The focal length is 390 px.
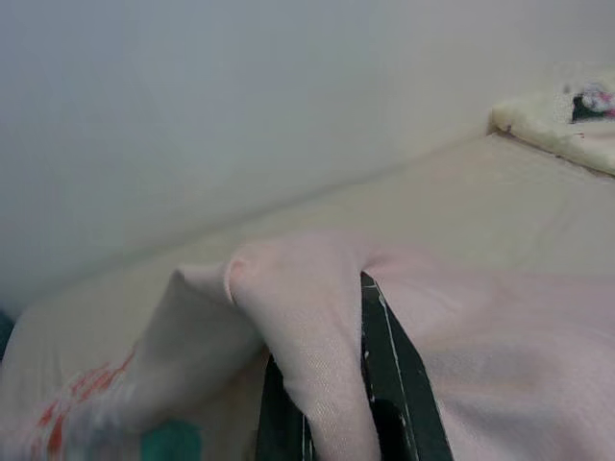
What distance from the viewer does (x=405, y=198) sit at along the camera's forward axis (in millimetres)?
860

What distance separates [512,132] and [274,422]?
114.1cm

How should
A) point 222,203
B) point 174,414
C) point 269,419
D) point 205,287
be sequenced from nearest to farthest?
point 269,419 → point 205,287 → point 174,414 → point 222,203

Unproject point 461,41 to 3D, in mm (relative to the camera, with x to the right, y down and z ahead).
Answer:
(343, -423, 892)

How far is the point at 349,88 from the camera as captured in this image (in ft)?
2.720

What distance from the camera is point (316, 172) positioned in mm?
885

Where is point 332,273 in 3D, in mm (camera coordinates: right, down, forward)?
(4, 10, 84)

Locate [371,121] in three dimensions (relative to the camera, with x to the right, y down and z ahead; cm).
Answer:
(13.4, -23.7, 88.4)

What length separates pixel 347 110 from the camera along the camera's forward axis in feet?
2.783

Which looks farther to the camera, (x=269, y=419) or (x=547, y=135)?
(x=547, y=135)

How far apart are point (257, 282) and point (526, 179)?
0.952 meters

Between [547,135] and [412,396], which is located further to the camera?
[547,135]

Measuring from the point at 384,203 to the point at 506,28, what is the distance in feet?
1.745

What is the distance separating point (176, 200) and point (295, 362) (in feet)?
2.593

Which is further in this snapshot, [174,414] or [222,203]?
[222,203]

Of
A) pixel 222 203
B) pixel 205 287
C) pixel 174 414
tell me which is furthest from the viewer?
pixel 222 203

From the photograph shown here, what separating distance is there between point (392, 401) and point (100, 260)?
88.8cm

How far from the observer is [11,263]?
2.543 ft

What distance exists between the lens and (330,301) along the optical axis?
76 millimetres

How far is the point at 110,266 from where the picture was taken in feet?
2.709

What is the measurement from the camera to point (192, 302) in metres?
0.089

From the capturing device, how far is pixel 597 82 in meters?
1.132

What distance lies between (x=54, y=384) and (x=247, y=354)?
637 millimetres
